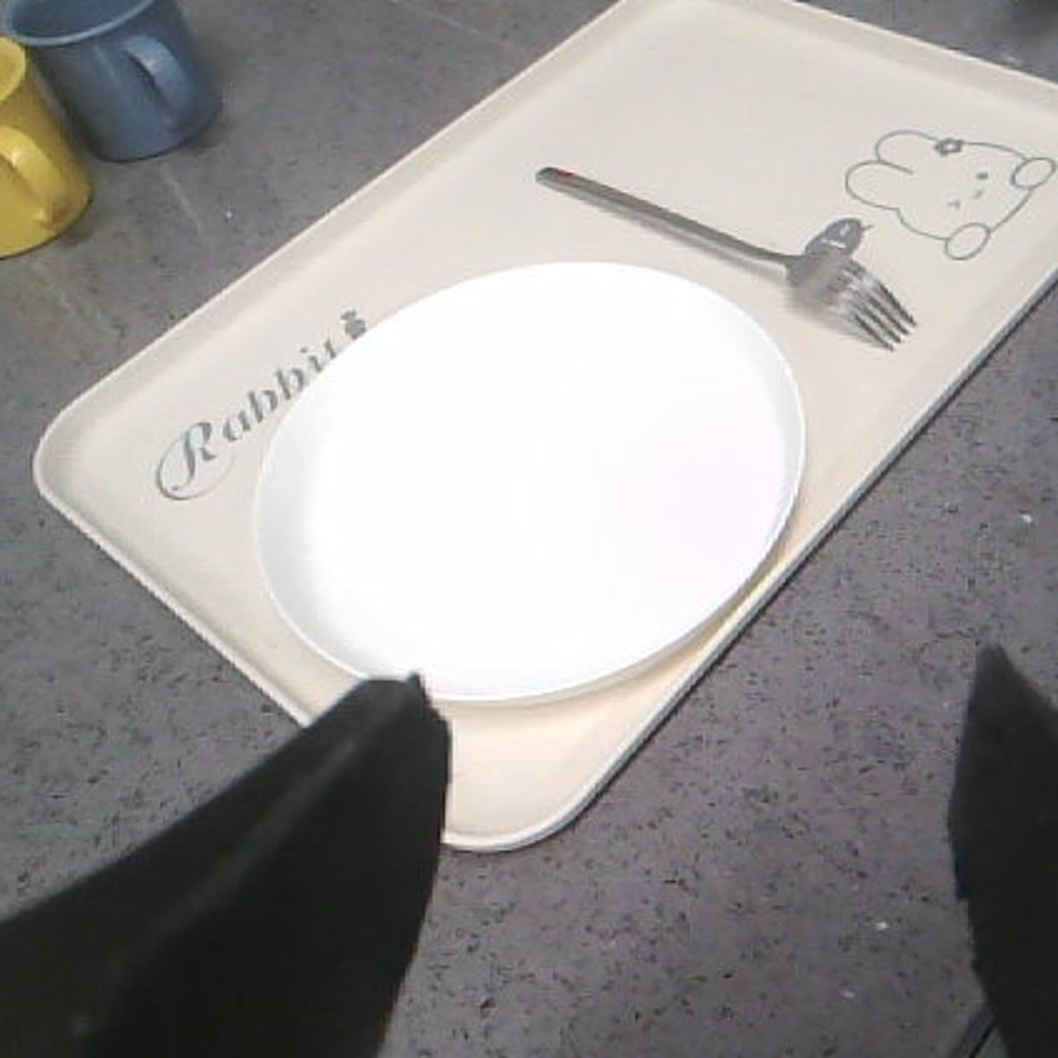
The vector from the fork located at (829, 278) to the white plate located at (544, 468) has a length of 13.1 cm.
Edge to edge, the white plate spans 18.1 cm.
